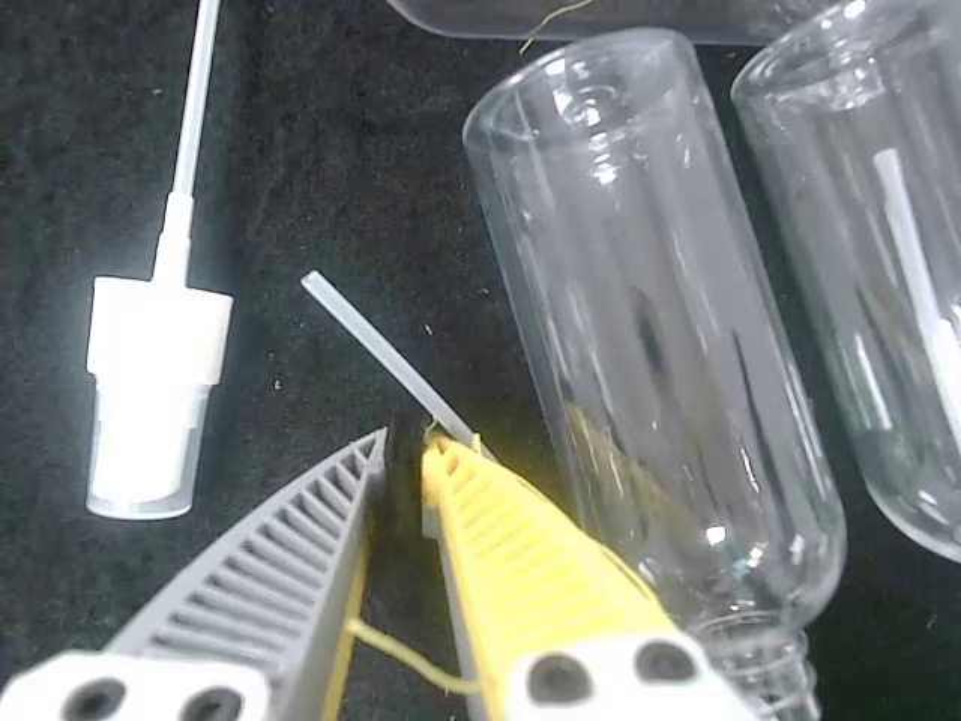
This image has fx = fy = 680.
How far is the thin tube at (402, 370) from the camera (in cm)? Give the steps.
Real span: about 5.0 cm
Endpoints: (306, 274), (474, 442)
Span in pixels = sqrt((474 - 306)^2 + (442 - 274)^2) = 238 px
Depth = focal length * real span / span in pixels = 680 * 5.0 / 238 = 14.3 cm
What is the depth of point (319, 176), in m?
0.148
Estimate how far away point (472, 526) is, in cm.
10.4
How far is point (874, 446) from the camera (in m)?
0.126
